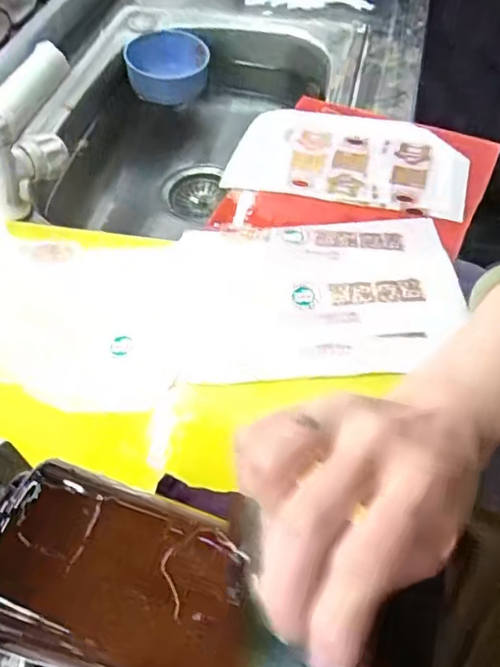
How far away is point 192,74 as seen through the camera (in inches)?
28.64

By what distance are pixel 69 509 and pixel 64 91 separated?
65.8 centimetres

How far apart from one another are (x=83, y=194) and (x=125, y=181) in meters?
0.10

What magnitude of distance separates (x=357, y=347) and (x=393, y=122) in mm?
300

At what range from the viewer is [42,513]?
0.23m

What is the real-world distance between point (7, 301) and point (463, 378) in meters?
0.37

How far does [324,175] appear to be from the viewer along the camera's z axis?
547mm

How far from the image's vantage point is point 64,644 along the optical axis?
0.23m

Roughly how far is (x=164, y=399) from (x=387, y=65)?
0.53 metres

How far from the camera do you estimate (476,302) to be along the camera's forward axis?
1.051ft

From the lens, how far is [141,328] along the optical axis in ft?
1.45

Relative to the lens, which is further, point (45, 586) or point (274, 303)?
point (274, 303)

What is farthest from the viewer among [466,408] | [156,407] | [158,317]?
[158,317]

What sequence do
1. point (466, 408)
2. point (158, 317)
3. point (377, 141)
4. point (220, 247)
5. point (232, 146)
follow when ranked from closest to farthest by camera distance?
point (466, 408)
point (158, 317)
point (220, 247)
point (377, 141)
point (232, 146)

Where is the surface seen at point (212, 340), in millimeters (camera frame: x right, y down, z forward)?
(-29, 6, 431)

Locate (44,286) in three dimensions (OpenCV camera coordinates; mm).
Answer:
(-176, -40, 475)

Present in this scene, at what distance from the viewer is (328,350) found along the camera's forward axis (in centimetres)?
42.2

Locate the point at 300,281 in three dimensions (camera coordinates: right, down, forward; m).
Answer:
(0.042, -0.042, 0.461)

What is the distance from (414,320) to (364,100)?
337 mm

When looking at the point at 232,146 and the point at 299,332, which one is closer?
the point at 299,332

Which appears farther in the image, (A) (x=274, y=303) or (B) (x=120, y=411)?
(A) (x=274, y=303)

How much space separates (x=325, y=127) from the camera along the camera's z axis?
598 mm

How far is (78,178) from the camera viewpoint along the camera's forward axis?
2.588 ft
